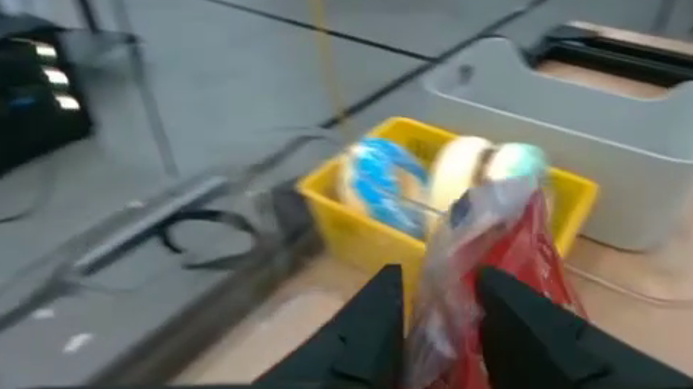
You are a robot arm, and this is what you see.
> Could you tell me how far to the left or right the yellow basket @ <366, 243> is from the fingers, in meters? Tell me briefly.
From here, 0.027 m to the left.
> Would the yellow basket remain out ahead of the end effector after it moves 0.1 m forward?
Yes
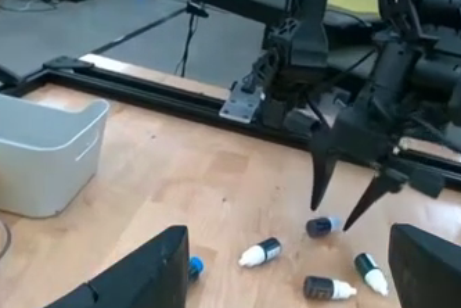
> Would the small bottle @ <262, 253> remain out ahead of the end effector after it moves 0.6 m forward?
No
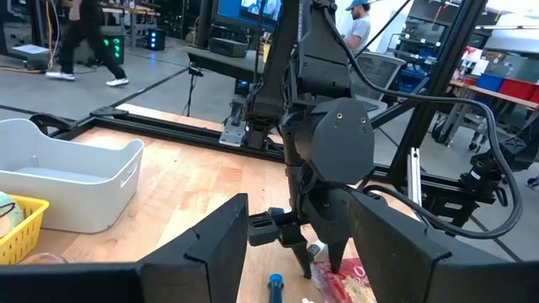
> Would the yellow basket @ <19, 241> remain out ahead of the end effector after it moves 0.09 m forward?
Yes
